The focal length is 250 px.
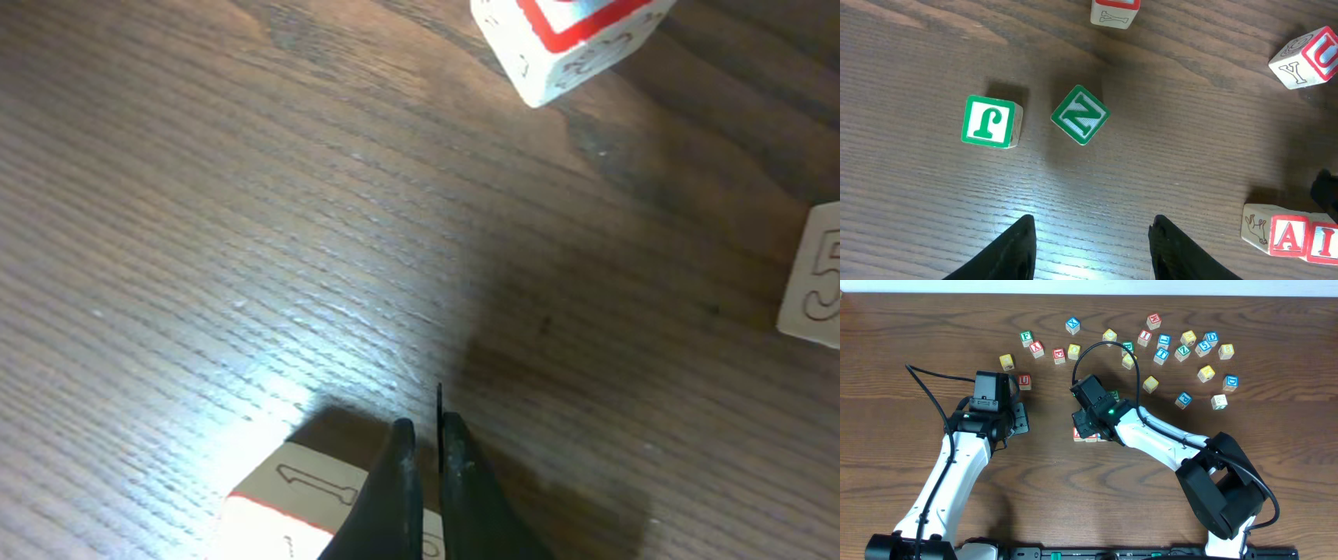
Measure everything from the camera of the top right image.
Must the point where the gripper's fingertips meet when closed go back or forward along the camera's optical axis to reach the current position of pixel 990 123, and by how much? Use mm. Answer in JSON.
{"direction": "forward", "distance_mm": 62}

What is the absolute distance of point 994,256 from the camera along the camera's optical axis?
0.063m

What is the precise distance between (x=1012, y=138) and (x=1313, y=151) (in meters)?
0.246

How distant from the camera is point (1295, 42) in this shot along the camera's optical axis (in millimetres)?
198

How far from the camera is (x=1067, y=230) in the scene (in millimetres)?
194

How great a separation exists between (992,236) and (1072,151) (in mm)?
87

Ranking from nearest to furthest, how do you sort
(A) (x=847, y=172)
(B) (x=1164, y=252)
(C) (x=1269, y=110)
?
(B) (x=1164, y=252) → (A) (x=847, y=172) → (C) (x=1269, y=110)

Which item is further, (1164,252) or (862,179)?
(862,179)

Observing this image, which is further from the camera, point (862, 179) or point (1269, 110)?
point (1269, 110)

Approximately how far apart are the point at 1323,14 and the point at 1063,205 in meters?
0.267

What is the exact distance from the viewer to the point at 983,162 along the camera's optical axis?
18.7 centimetres

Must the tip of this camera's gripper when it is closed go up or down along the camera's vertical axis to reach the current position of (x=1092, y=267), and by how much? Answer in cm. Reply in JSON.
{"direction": "down", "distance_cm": 6.5}

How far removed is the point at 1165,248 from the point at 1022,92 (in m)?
0.150

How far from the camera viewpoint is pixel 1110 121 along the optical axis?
7.69 inches

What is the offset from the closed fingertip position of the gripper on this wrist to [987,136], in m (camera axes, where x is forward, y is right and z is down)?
(0.062, -0.063, -0.036)

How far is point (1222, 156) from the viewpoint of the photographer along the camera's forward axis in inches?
8.08

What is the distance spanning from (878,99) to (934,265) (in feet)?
0.418

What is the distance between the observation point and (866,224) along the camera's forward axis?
0.588 ft

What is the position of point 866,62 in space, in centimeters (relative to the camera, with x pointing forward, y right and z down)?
(17.7, -15.9, -5.5)

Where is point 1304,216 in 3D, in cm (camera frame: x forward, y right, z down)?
(18.2, 15.5, 5.5)

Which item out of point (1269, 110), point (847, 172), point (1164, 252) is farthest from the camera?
point (1269, 110)

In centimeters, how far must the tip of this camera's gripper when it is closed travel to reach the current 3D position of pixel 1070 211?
10.2

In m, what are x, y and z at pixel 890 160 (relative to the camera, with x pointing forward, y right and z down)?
(0.180, -0.145, 0.014)

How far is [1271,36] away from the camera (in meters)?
0.207

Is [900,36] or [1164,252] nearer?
[1164,252]

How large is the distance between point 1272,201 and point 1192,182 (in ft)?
0.241

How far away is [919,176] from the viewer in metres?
0.182
